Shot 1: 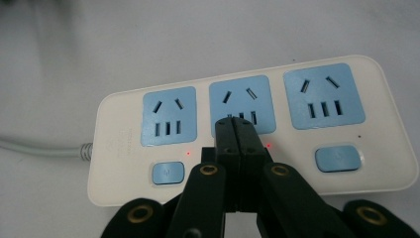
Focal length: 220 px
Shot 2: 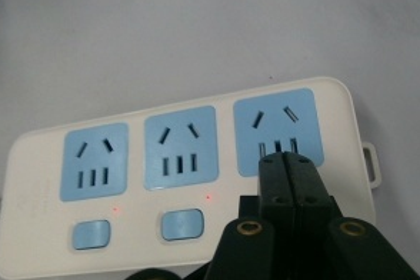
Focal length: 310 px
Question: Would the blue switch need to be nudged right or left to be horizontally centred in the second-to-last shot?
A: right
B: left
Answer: B: left

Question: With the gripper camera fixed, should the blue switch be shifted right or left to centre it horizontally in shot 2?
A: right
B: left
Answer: A: right

